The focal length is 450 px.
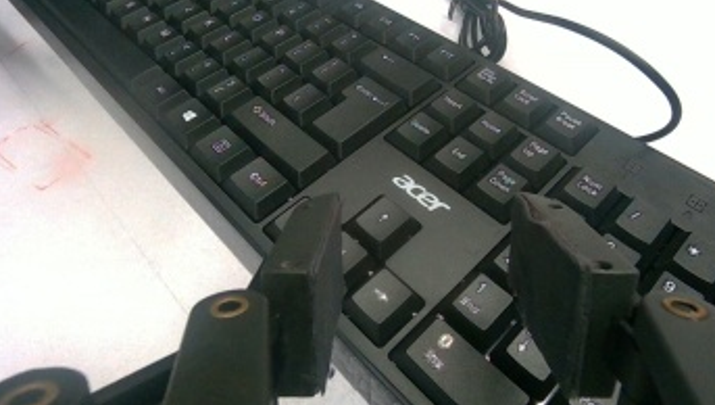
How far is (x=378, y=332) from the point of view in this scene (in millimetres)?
126

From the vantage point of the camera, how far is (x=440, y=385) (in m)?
0.115

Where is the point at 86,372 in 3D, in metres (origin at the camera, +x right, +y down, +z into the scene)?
(-0.083, 0.052, 0.143)

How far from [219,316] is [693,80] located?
24.7cm

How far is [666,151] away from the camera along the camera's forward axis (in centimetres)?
18.5

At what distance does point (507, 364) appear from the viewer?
0.387 ft

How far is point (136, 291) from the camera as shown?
160 mm

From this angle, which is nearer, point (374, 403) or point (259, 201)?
point (374, 403)

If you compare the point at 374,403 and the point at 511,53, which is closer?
the point at 374,403

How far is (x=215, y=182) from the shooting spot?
0.169m

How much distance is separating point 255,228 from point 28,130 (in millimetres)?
137

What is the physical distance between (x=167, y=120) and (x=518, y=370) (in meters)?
0.157

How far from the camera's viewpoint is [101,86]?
224 mm

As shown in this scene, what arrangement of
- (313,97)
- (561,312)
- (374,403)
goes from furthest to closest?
(313,97) > (374,403) > (561,312)

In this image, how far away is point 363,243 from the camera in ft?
0.478

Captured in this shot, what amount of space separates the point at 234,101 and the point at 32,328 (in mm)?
106

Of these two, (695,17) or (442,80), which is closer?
(442,80)

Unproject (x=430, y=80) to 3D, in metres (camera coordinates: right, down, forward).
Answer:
(0.030, -0.050, 0.184)

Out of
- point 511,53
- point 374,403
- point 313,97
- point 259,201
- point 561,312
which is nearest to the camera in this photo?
point 561,312

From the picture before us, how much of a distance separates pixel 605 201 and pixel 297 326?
11.6cm

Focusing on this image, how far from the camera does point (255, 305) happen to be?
0.071 metres

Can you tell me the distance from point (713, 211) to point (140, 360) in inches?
7.50

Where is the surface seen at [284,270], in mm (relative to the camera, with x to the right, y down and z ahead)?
(-12, 11, 75)
